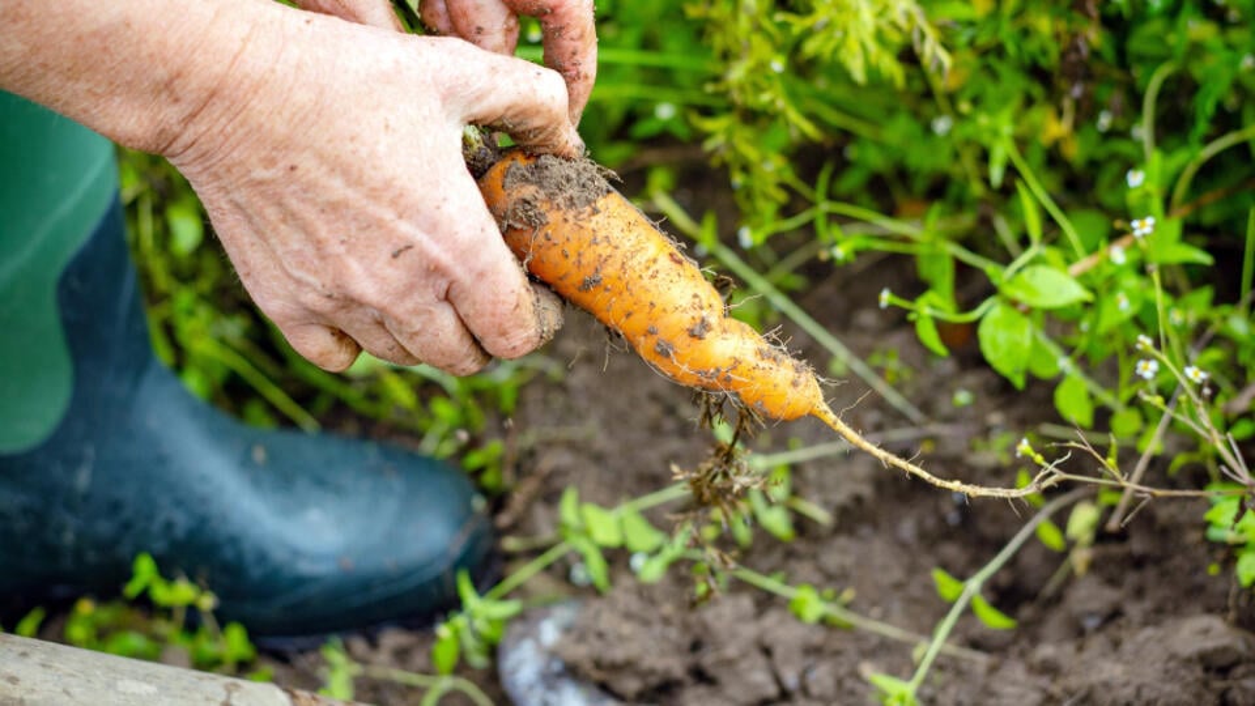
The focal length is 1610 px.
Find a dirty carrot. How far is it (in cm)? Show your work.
Position in the image: (656, 297)
Opposite edges: (488, 171), (1005, 497)
Apparent size = sqrt((1005 - 488)**2 + (497 - 171)**2) = 611 px
Real size ~ 25.4 cm
Distance from the camera = focal length * real size / apparent size = 1610 * 25.4 / 611 = 66.9 cm
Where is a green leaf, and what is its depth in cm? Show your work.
Position in the image: (1045, 288)
Opposite edges: (1003, 284), (1093, 296)
Apparent size = sqrt((1093 - 1003)**2 + (296 - 284)**2) = 91 px
Real size ~ 3.8 cm
Distance from the camera = focal length * real size / apparent size = 1610 * 3.8 / 91 = 67.2 cm
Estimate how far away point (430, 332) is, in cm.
61.7
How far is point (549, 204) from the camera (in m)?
0.65
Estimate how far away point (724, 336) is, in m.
0.68
